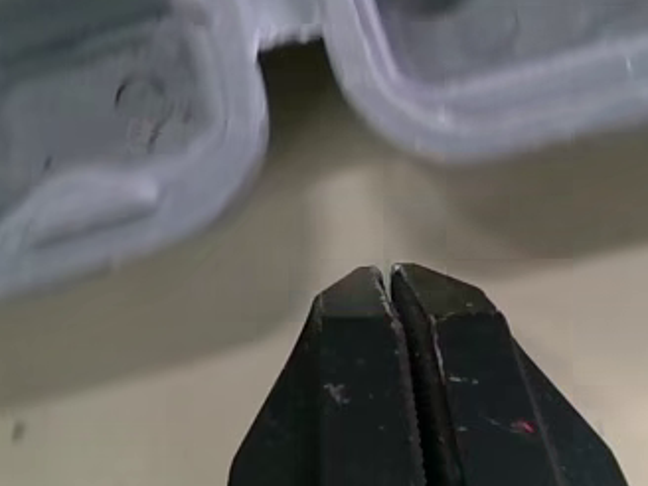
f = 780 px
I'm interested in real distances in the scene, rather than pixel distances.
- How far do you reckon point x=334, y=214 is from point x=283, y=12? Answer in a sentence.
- Going straight from point x=334, y=214 to point x=283, y=12 covers 1.0 inches.
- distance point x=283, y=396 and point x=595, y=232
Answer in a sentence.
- Measured in 3D, the distance from point x=283, y=396 to point x=595, y=232 is 1.9 inches.
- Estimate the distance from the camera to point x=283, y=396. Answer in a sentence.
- Measured from the camera, point x=283, y=396 is 2.9 inches away.
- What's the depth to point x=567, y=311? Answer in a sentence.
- The camera's distance to point x=567, y=311 comes out to 3.9 inches.
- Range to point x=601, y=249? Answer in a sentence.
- From where the picture was taken, point x=601, y=249 is about 3.9 inches away.
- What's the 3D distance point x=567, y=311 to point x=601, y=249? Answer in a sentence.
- Measured in 3D, the distance from point x=567, y=311 to point x=601, y=249 is 0.4 inches.
